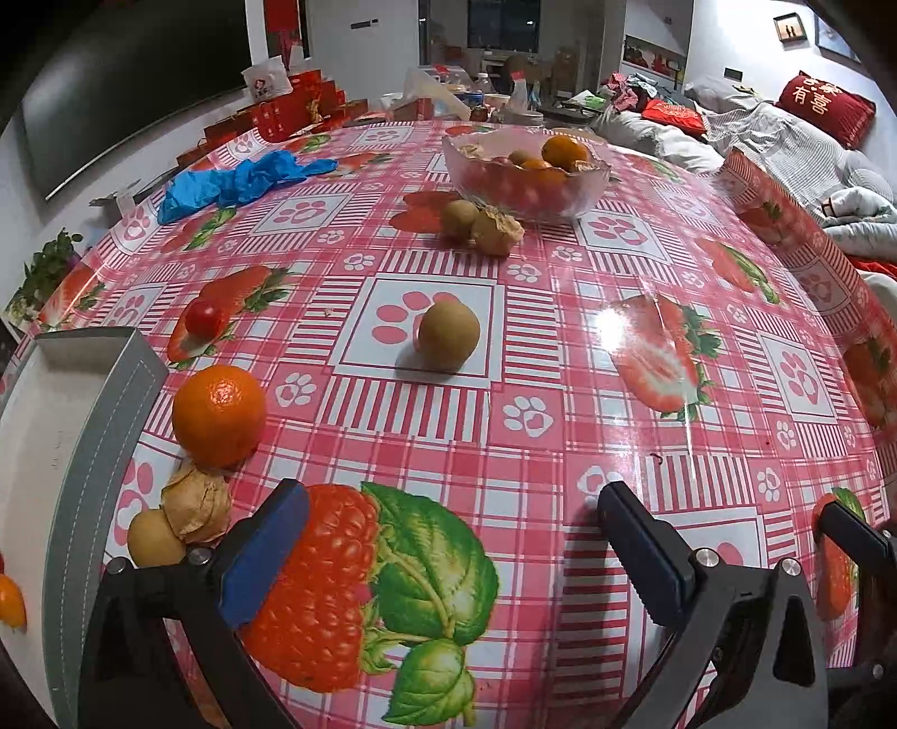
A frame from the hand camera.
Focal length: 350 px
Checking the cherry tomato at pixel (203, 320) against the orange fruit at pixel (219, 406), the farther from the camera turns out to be the cherry tomato.
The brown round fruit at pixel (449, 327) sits 13 centimetres from the camera.
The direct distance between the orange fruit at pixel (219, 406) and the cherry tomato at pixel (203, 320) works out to 9 centimetres.
